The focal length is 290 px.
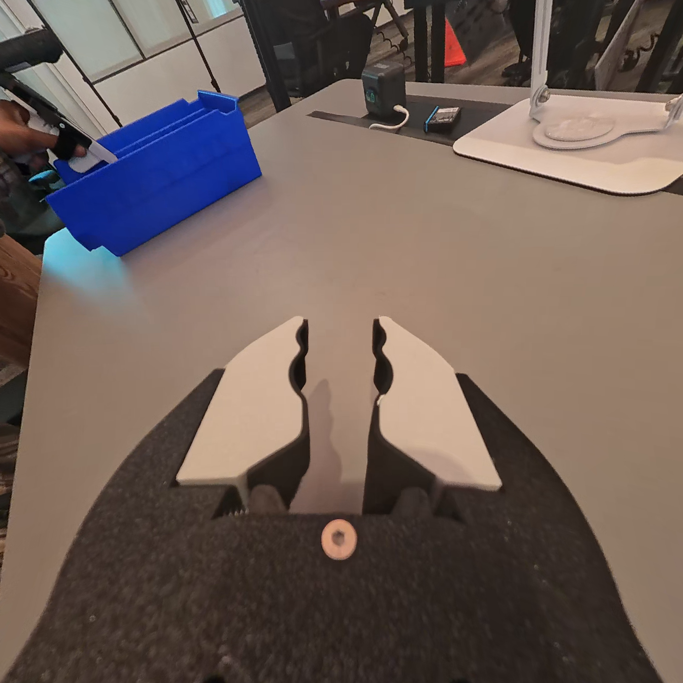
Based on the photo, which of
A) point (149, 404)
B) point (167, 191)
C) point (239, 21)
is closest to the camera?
point (149, 404)

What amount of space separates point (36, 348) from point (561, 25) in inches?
108.89

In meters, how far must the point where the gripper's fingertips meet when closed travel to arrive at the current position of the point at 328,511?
0.112

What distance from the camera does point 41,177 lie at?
1898 mm

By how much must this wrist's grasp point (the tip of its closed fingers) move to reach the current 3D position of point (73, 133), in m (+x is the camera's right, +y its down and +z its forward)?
(-0.417, -0.314, 0.303)

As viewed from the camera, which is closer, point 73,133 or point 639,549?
point 639,549

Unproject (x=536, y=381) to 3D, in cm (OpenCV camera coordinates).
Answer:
(12.3, 2.5, 18.1)

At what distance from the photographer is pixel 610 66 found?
1065 mm

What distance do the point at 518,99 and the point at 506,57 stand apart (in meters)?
3.343

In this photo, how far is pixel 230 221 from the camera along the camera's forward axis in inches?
16.39

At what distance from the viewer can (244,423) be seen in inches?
2.95

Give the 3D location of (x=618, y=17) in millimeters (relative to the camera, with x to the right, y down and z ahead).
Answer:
(1164, -1361, 1202)

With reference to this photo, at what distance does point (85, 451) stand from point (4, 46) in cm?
56.1

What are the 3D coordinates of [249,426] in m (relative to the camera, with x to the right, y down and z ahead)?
(-0.024, 0.022, 0.074)

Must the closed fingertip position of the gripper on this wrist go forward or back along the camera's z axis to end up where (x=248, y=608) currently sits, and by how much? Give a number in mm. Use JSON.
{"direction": "back", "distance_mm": 102}

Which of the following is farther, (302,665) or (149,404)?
(149,404)

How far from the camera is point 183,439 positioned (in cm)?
7.0

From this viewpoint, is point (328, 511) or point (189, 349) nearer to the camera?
point (328, 511)

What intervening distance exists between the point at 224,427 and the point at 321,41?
106.44 inches

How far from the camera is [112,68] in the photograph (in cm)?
342.4

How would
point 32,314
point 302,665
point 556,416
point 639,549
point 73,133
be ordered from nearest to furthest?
point 302,665 < point 639,549 < point 556,416 < point 73,133 < point 32,314

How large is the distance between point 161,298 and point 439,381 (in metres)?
0.361

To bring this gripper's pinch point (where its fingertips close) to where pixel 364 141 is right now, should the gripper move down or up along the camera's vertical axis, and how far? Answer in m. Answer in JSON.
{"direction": "up", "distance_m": 0.313}

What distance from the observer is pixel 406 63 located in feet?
10.786

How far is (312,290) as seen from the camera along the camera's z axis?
0.285m

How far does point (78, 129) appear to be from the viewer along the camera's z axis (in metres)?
0.448

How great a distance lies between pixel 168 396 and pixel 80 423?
0.291 ft
